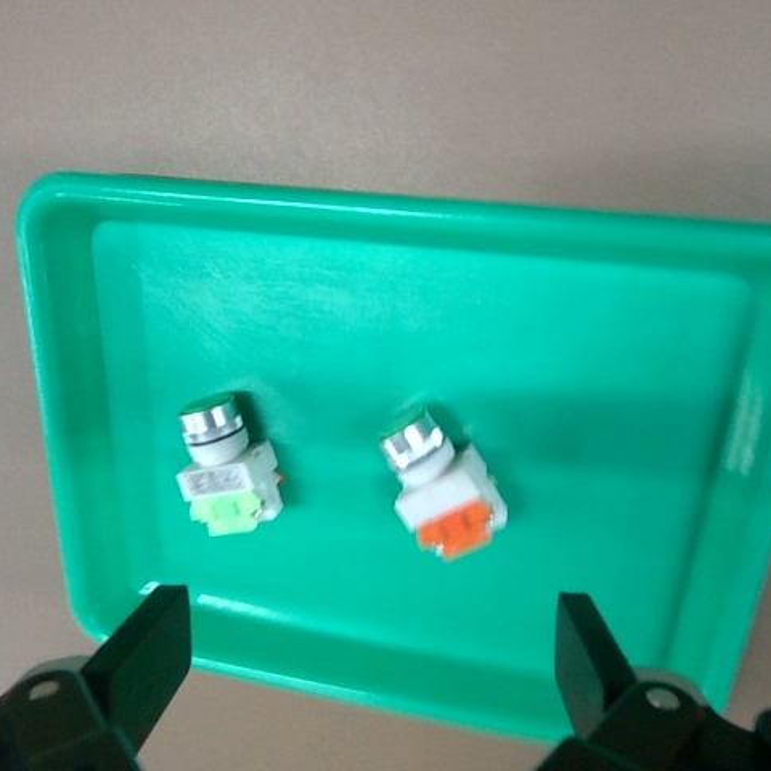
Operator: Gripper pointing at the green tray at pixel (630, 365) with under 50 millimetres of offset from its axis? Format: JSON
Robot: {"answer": false}
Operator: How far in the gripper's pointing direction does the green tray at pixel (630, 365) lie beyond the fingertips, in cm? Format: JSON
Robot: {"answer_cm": 10.6}
